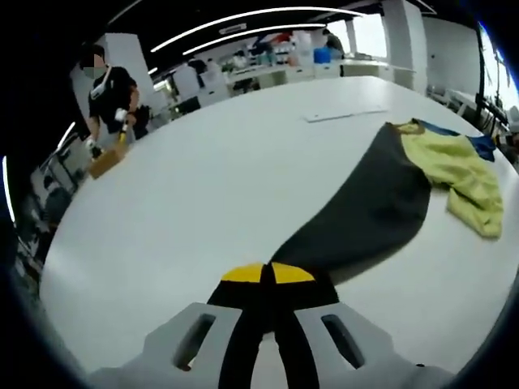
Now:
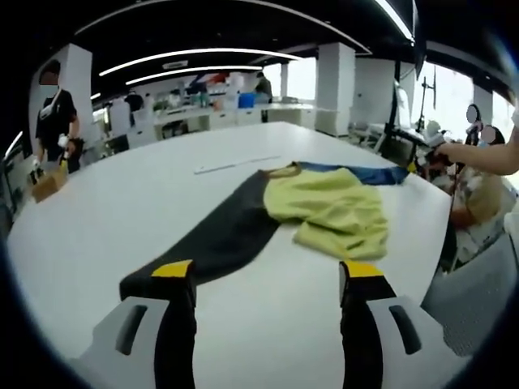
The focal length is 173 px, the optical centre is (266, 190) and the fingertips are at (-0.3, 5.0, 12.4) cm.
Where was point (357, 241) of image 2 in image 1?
[488, 219]
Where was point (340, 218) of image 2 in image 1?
[474, 190]
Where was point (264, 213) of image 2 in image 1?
[421, 174]
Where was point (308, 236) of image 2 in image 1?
[458, 206]
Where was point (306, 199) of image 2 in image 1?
[448, 163]
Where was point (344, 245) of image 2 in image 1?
[482, 220]
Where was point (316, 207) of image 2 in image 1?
[459, 174]
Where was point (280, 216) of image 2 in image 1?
[434, 179]
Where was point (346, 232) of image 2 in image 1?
[481, 206]
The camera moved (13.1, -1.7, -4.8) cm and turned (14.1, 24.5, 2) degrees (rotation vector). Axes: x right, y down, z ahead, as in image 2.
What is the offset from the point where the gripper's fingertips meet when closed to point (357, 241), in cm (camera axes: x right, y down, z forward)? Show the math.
In image 1: (488, 219)
Lens distortion: too large to triangulate
Estimated depth ~ 24.0 cm
Right of the camera ~ 14.4 cm
Down from the camera ~ 8.2 cm
From the fingertips = (right, down, depth) - fingertips = (14.4, 8.2, 24.0) - (-0.3, 5.0, 12.4) = (14.7, 3.2, 11.6) cm
Between the fingers? no
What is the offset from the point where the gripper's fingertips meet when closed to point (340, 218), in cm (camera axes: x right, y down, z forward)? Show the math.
In image 1: (474, 190)
Lens distortion: too large to triangulate
Estimated depth ~ 27.9 cm
Right of the camera ~ 12.9 cm
Down from the camera ~ 4.8 cm
From the fingertips = (right, down, depth) - fingertips = (12.9, 4.8, 27.9) - (-0.3, 5.0, 12.4) = (13.2, -0.2, 15.5) cm
Between the fingers? no
